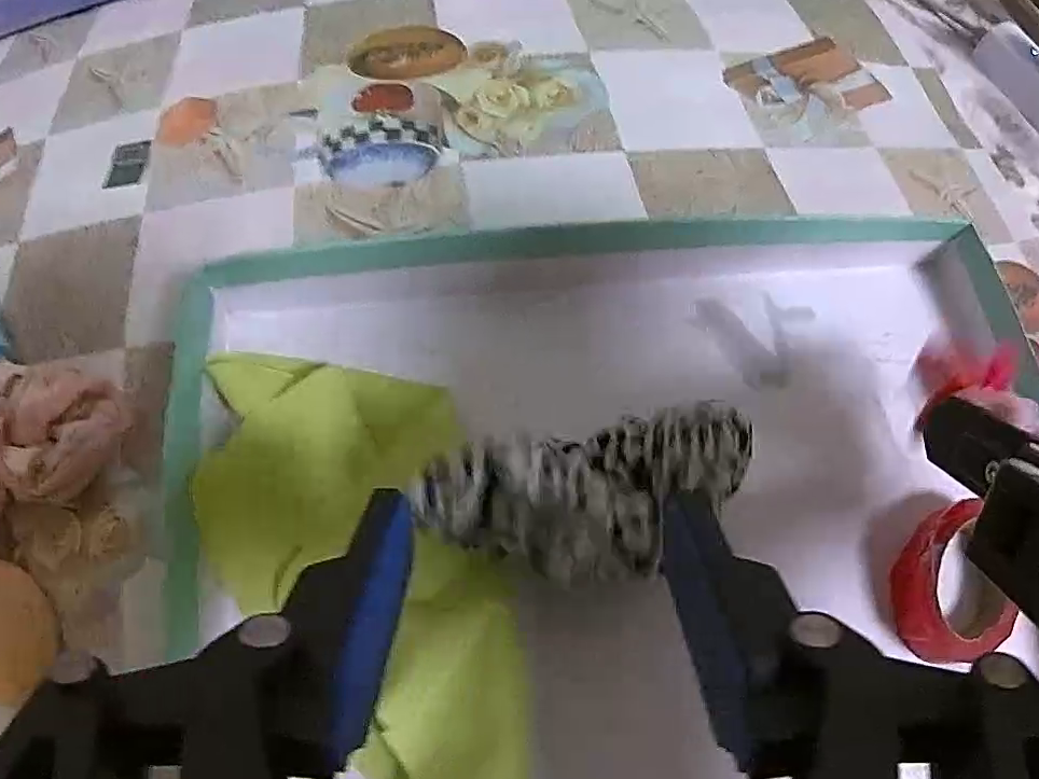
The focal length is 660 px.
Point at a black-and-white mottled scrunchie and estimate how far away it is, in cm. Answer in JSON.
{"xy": [575, 509], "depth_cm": 15.4}
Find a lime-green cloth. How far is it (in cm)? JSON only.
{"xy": [322, 435], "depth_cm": 18.6}
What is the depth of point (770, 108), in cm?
28.8
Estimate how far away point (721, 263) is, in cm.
23.2
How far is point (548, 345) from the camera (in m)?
0.218
